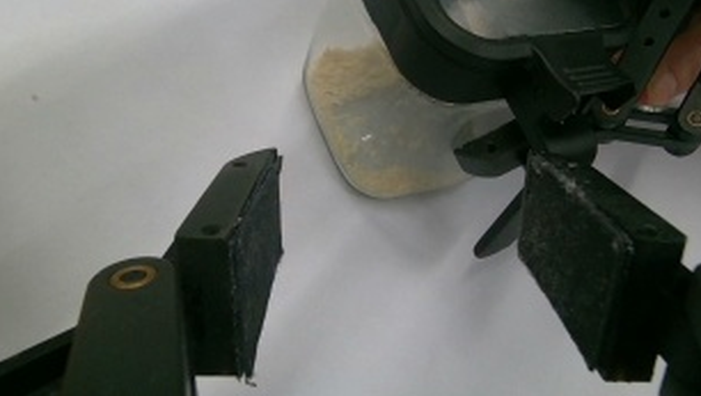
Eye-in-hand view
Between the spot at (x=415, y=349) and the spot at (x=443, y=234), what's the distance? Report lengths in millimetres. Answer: Approximately 46 mm.
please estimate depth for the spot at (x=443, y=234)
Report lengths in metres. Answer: 0.196 m from the camera.
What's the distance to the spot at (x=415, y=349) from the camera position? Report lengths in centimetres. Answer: Depth: 17.3 cm.
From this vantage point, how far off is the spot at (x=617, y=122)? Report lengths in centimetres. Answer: Close to 13.3 cm.
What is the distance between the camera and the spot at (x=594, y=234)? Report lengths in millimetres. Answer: Its depth is about 79 mm.
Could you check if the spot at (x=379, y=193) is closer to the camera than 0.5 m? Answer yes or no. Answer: yes
